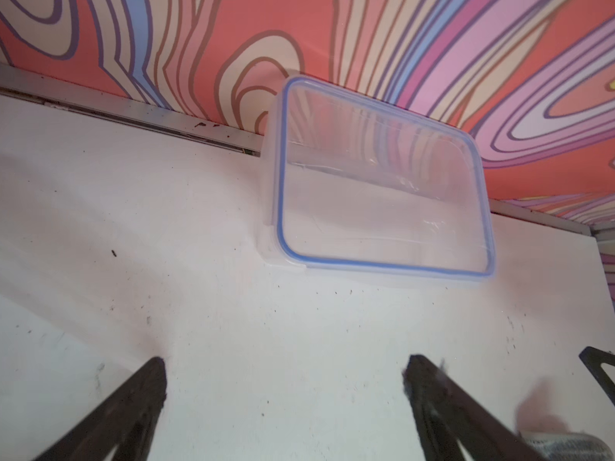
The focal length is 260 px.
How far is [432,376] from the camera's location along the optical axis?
86mm

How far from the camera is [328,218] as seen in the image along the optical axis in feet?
1.002

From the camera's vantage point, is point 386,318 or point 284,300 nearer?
point 284,300

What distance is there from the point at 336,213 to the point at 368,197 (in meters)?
0.056

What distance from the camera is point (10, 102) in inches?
7.63

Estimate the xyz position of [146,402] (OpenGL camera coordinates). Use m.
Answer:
(-0.052, -0.052, -0.079)

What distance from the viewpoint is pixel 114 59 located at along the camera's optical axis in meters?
0.210

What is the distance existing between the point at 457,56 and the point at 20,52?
1.228 ft

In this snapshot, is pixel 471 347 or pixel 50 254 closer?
pixel 50 254

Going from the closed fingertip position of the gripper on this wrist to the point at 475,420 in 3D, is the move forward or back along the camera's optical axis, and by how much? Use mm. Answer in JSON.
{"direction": "back", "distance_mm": 25}

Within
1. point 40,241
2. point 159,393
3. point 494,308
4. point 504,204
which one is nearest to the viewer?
point 159,393

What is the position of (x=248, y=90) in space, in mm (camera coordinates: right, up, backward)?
(-59, 130, -249)

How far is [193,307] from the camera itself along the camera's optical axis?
0.736 ft

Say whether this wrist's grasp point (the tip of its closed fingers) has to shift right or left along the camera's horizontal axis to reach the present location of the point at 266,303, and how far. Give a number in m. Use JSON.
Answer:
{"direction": "left", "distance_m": 0.033}

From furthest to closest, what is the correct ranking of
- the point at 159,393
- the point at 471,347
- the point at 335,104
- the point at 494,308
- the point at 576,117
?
1. the point at 494,308
2. the point at 471,347
3. the point at 576,117
4. the point at 335,104
5. the point at 159,393

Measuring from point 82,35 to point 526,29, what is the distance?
1.138 feet

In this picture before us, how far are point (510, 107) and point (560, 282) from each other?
357 mm

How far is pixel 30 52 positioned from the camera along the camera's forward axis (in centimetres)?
19.8

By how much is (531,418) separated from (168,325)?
1.575 feet

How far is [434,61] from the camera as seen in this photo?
9.05 inches

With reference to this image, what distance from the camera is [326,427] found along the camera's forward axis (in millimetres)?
254

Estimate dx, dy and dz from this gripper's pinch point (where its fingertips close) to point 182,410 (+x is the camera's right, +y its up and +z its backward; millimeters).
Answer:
(-96, -89, -110)

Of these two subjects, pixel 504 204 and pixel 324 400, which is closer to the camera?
pixel 324 400

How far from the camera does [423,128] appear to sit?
11.71 inches

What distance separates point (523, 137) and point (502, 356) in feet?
0.893

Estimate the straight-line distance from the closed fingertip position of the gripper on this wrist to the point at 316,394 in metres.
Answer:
0.191

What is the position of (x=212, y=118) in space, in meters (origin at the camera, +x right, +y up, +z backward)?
(-0.108, 0.118, -0.281)
